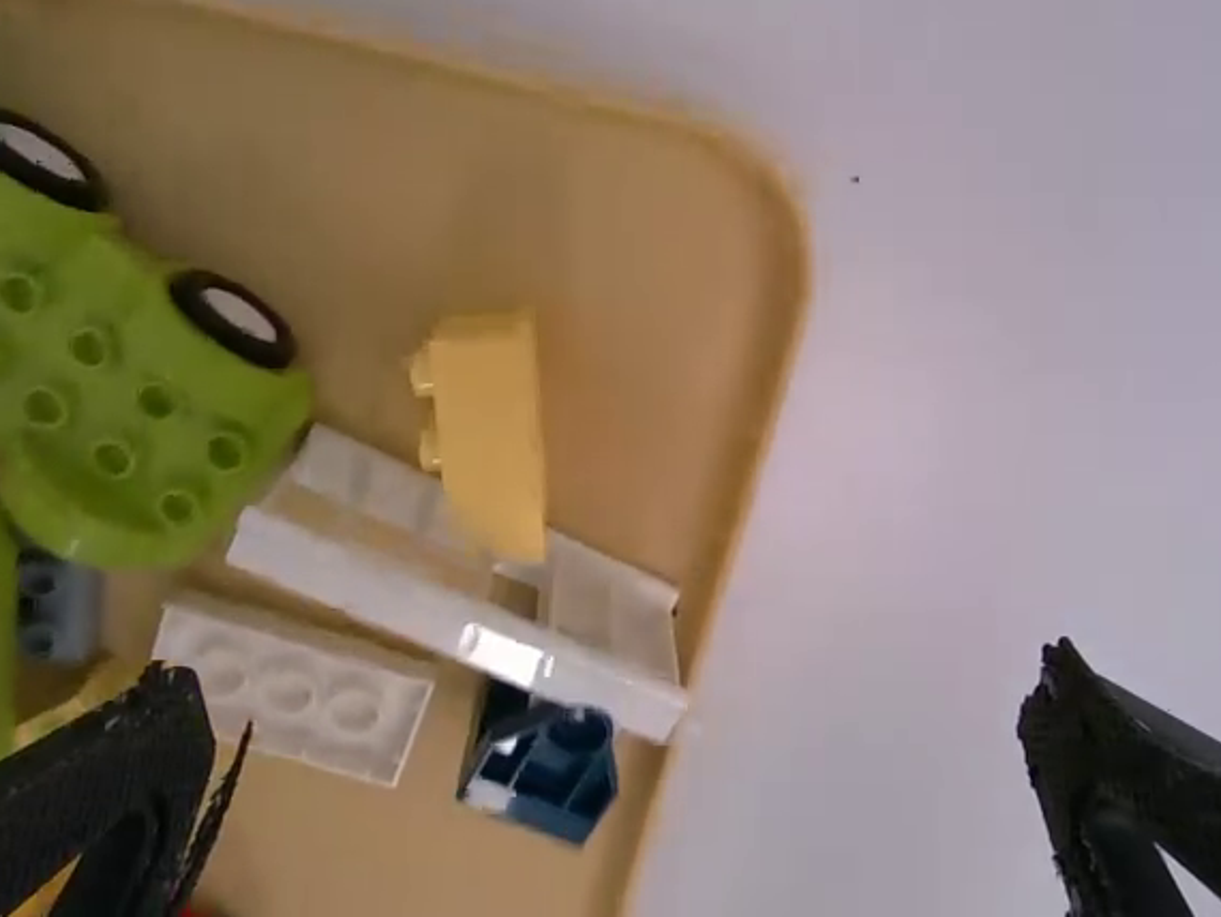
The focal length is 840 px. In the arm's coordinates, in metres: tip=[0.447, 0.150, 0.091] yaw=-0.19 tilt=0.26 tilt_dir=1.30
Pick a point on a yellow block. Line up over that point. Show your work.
Yellow block: pixel (485, 429)
Spot straight below the gripper: (596, 464)
Error right in the picture ~ -0.023 m
Error up in the picture ~ 0.016 m
Picture right, in the arm's axes = (cos(yaw), sin(yaw)) = (cos(-0.19), sin(-0.19)) = (0.982, -0.189)
Picture up, in the arm's axes = (-sin(yaw), cos(yaw)) = (0.189, 0.982)
Move = error right * picture right + error up * picture up = -0.023 * (0.982, -0.189) + 0.016 * (0.189, 0.982) = (-0.020, 0.020) m
Target = tip + move = (0.447, 0.150) + (-0.020, 0.020) = (0.427, 0.170) m
Length of the move = sqrt((-0.020)**2 + 0.020**2) = 0.028 m
Lined up before the move (within 0.02 m)? 0.028 >= 0.02, so no
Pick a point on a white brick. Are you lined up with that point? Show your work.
White brick: pixel (294, 688)
Spot straight below the gripper: (596, 464)
Error right in the picture ~ -0.075 m
Error up in the picture ~ -0.054 m
Picture right, in the arm's axes = (cos(yaw), sin(yaw)) = (cos(-0.19), sin(-0.19)) = (0.982, -0.189)
Picture up, in the arm's axes = (-sin(yaw), cos(yaw)) = (0.189, 0.982)
Move = error right * picture right + error up * picture up = -0.075 * (0.982, -0.189) + (-0.054) * (0.189, 0.982) = (-0.084, -0.039) m
Target = tip + move = (0.447, 0.150) + (-0.084, -0.039) = (0.363, 0.111) m
Length of the move = sqrt((-0.084)**2 + (-0.039)**2) = 0.093 m
Lined up (within 0.02 m)? 0.093 >= 0.02, so no
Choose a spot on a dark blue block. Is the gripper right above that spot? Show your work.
Dark blue block: pixel (543, 765)
Spot straight below the gripper: (596, 464)
Error right in the picture ~ -0.013 m
Error up in the picture ~ -0.063 m
Picture right, in the arm's axes = (cos(yaw), sin(yaw)) = (cos(-0.19), sin(-0.19)) = (0.982, -0.189)
Picture up, in the arm's axes = (-sin(yaw), cos(yaw)) = (0.189, 0.982)
Move = error right * picture right + error up * picture up = -0.013 * (0.982, -0.189) + (-0.063) * (0.189, 0.982) = (-0.025, -0.059) m
Target = tip + move = (0.447, 0.150) + (-0.025, -0.059) = (0.422, 0.091) m
Length of the move = sqrt((-0.025)**2 + (-0.059)**2) = 0.064 m
Lined up (within 0.02 m)? 0.064 >= 0.02, so no
